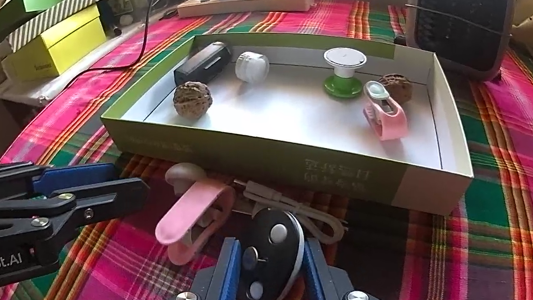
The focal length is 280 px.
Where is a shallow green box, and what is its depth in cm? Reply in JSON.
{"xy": [281, 130], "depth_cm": 19.3}
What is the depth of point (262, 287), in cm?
10.8
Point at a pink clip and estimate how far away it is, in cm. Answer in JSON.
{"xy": [207, 193], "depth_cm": 13.8}
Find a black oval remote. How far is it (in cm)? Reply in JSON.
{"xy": [273, 243], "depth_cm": 11.3}
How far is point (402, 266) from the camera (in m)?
0.122
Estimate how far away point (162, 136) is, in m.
0.163
